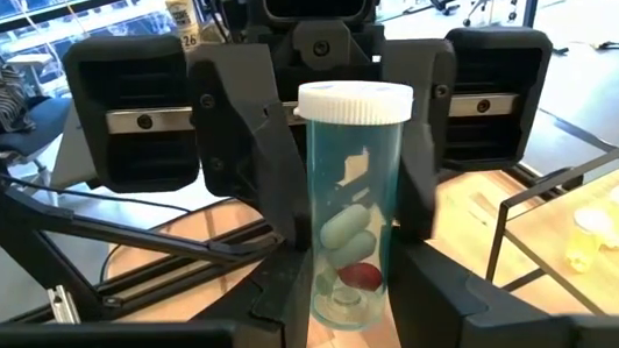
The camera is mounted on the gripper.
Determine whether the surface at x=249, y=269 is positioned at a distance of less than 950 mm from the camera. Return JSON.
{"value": true}

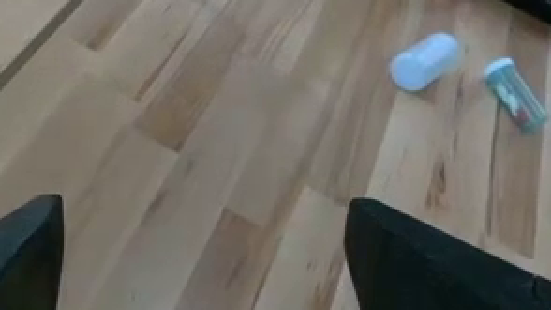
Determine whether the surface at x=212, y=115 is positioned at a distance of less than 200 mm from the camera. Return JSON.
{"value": false}

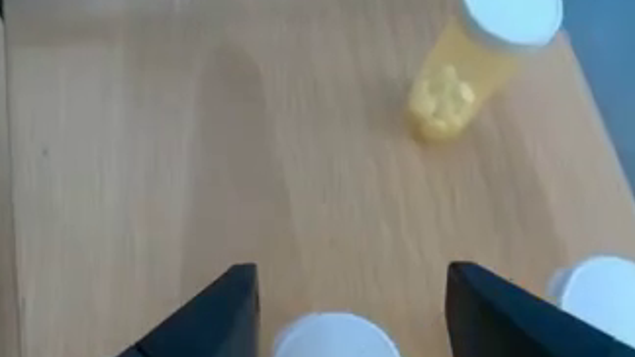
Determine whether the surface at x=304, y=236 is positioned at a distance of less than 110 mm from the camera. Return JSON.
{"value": false}

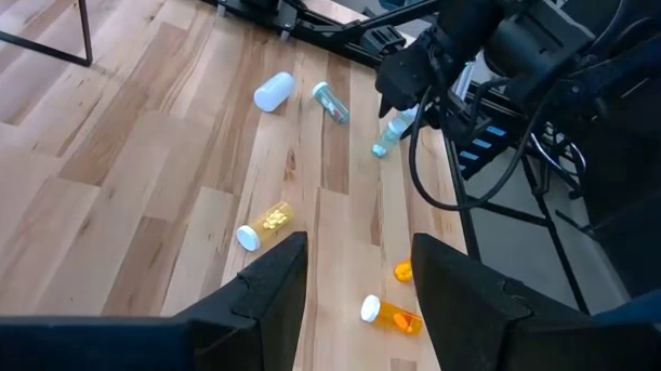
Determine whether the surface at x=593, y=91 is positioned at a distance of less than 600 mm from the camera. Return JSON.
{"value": true}

